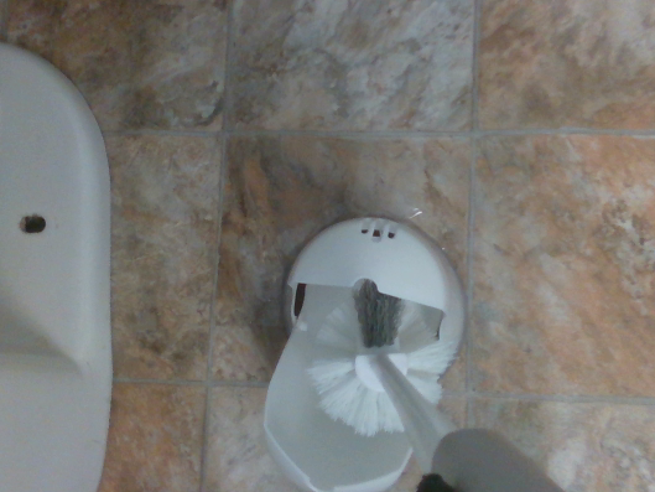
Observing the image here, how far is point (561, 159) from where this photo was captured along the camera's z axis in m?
0.58

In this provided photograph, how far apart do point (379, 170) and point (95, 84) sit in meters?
0.25

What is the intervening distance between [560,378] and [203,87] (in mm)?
360

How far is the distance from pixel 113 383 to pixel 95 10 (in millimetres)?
311

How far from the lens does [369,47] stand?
604 mm

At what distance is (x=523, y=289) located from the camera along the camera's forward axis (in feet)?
1.88

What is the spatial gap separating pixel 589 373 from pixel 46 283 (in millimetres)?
419

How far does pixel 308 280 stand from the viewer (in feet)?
1.34

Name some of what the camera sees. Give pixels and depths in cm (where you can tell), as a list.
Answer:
- brush holder (338, 460): 42.6 cm
- toilet brush (372, 386)

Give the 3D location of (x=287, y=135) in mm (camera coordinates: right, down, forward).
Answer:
(-32, -89, 604)

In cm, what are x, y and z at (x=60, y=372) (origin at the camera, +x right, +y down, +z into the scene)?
(-19.9, 9.4, 56.1)

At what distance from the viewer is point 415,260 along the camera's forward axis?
0.41m

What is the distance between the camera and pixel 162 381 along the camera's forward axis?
0.59 metres

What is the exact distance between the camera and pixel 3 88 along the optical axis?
606 millimetres

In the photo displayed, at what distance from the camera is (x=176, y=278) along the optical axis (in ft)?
1.98
